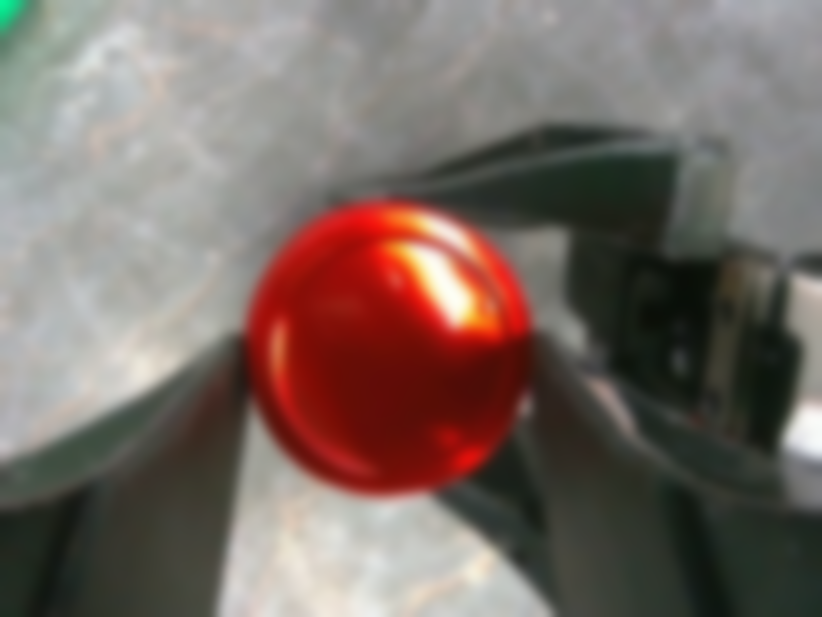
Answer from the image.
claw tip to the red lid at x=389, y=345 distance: 1.4 cm.
